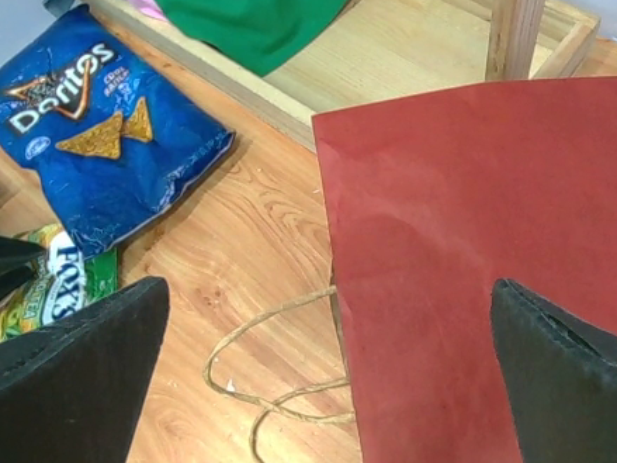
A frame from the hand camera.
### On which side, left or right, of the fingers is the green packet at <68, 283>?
The green packet at <68, 283>? left.

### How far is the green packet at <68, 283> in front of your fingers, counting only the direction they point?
Estimated 19 centimetres.

